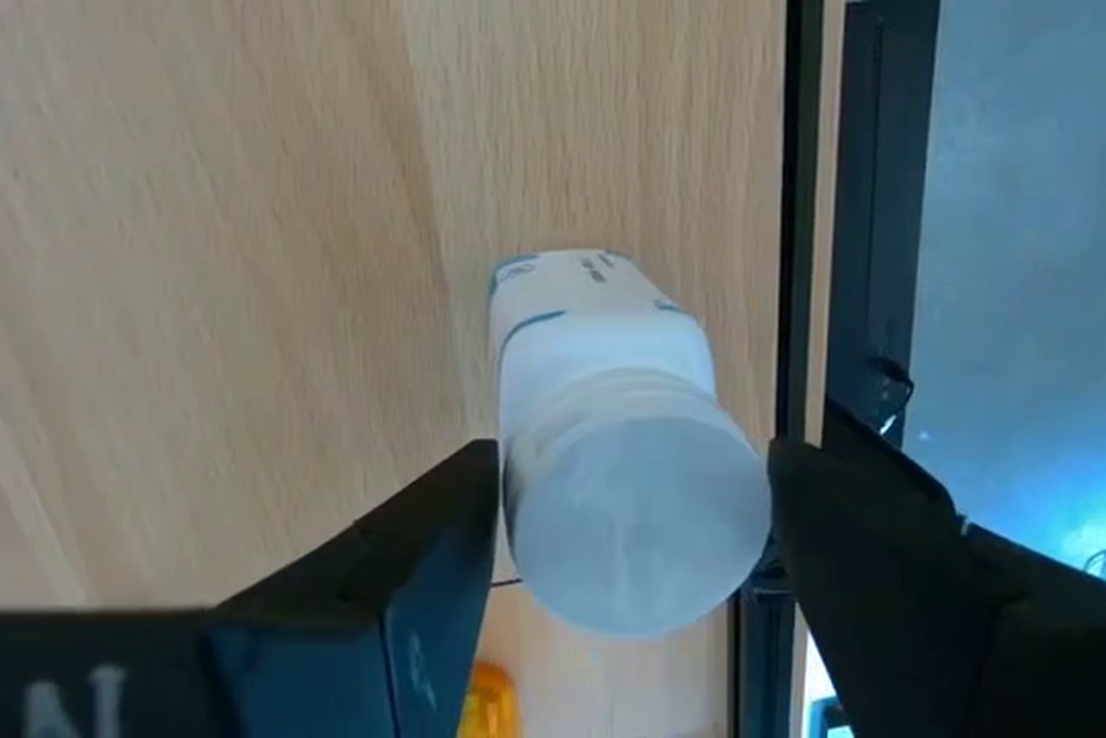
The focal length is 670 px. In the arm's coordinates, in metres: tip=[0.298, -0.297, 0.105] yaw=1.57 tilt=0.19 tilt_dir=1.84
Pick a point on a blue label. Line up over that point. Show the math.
Blue label: at (586, 337)
Where the gripper would land: (629, 478)
Error right in the image ≈ -0.006 m
Error up in the image ≈ 0.023 m
Image right, in the arm's axes = (cos(yaw), sin(yaw)) = (cos(1.57), sin(1.57)) = (0.001, 1.000)
Image up, in the arm's axes = (-sin(yaw), cos(yaw)) = (-1.000, 0.001)
Move = error right · image right + error up · image up = -0.006 · (0.001, 1.000) + 0.023 · (-1.000, 0.001) = (-0.023, -0.006) m
Goal = tip + move = (0.298, -0.297) + (-0.023, -0.006) = (0.275, -0.303) m
Length of the move = √((-0.023)² + (-0.006)²) = 0.024 m
Lined up before moving (within 0.02 m)? 0.024 ≥ 0.02, so no
